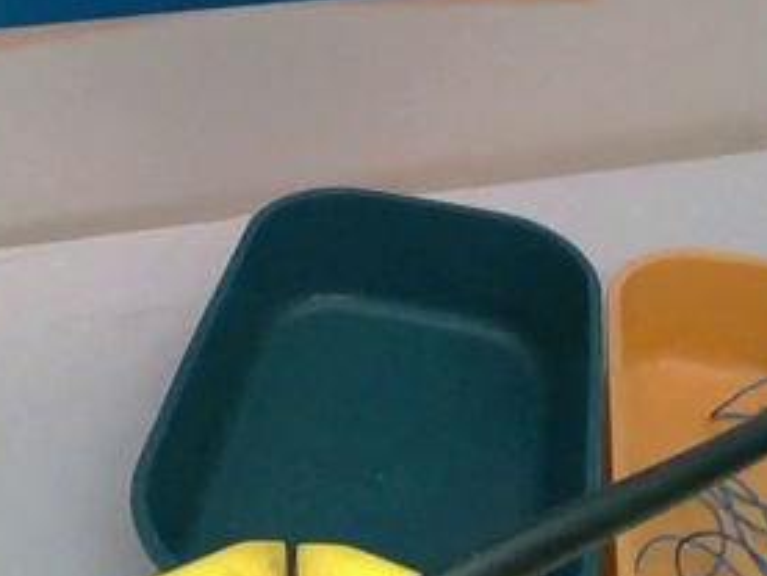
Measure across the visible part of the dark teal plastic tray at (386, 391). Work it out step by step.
Actual size ≈ 17.0 cm
Opposite edges: (176, 378), (603, 382)
Apparent size = sqrt((603 - 176)^2 + (382 - 378)^2) = 427 px
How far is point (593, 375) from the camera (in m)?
0.438
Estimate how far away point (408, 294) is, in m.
0.556
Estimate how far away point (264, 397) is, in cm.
50.8
